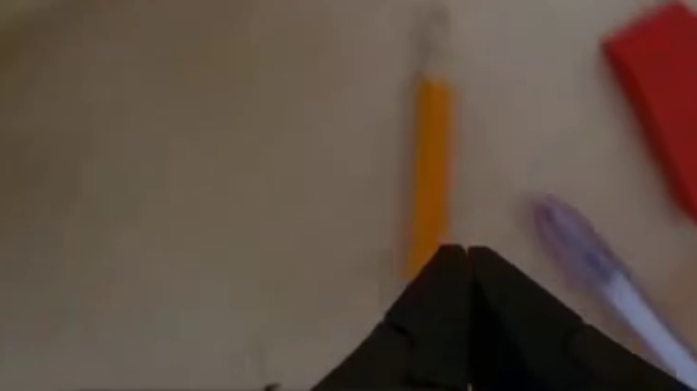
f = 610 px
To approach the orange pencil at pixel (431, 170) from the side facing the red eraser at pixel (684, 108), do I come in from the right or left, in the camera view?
right
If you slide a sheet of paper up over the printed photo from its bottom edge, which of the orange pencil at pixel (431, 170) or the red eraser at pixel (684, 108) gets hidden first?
the orange pencil
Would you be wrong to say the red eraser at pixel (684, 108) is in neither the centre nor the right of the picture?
yes
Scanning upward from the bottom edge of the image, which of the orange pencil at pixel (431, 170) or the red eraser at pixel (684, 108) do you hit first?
the orange pencil
